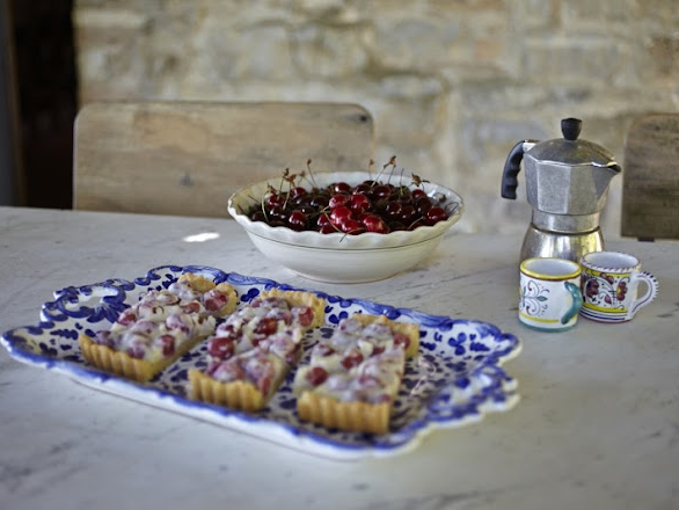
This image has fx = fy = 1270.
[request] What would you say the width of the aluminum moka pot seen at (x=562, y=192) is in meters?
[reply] 0.14 metres
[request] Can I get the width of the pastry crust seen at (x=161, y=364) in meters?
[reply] 0.08 metres
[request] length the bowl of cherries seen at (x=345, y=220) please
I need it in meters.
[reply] 0.24 metres
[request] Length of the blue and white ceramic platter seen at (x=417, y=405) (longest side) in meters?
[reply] 0.45 metres
